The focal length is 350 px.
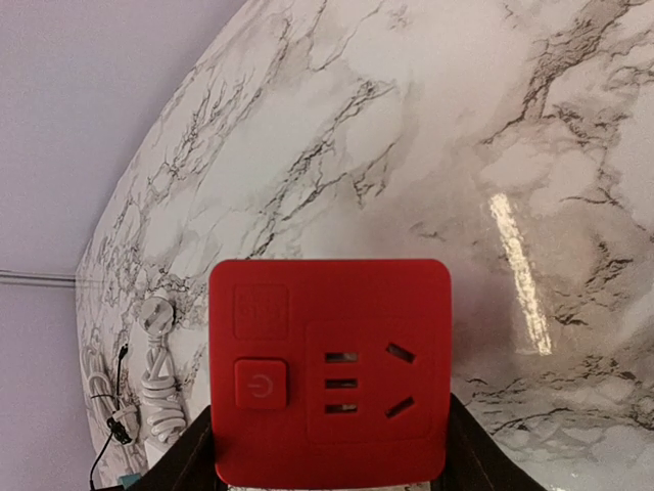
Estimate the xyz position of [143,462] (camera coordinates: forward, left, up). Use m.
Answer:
(0.358, 0.227, -0.285)

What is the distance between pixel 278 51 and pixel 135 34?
0.593 ft

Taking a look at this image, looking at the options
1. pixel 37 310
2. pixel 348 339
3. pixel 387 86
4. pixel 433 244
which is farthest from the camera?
pixel 37 310

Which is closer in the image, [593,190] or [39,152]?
[593,190]

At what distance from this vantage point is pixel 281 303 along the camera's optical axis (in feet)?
0.264

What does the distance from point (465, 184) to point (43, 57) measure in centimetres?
39.7

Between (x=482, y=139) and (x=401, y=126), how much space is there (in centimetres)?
3.8

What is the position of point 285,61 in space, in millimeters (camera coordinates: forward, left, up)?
(206, 21, 116)

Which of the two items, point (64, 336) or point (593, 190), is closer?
point (593, 190)

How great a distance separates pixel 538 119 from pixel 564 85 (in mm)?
17

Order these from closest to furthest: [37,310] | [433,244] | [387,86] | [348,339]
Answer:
[348,339]
[433,244]
[387,86]
[37,310]

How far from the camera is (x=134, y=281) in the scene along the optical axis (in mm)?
375

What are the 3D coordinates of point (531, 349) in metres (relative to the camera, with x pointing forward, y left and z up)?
(0.099, -0.071, -0.035)

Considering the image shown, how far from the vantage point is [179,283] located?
0.923 feet

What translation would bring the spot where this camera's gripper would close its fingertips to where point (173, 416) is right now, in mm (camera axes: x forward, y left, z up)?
(160, 123, -93)

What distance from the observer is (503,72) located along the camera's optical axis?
111mm

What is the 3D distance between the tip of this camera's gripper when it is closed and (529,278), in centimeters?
8.0

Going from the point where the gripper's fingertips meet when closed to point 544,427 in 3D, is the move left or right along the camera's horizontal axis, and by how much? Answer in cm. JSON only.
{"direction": "right", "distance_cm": 7.5}

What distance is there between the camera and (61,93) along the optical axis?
30.3 cm

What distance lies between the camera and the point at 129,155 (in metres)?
0.447

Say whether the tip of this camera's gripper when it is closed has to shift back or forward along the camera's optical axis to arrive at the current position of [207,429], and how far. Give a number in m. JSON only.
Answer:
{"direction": "back", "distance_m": 0.017}

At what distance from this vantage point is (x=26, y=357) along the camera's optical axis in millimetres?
675

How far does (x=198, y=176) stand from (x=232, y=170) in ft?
0.171

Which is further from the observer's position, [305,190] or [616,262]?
[305,190]

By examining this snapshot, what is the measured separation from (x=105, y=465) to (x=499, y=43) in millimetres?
887

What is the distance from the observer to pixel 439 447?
7.4 cm

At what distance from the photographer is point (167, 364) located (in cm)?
29.3
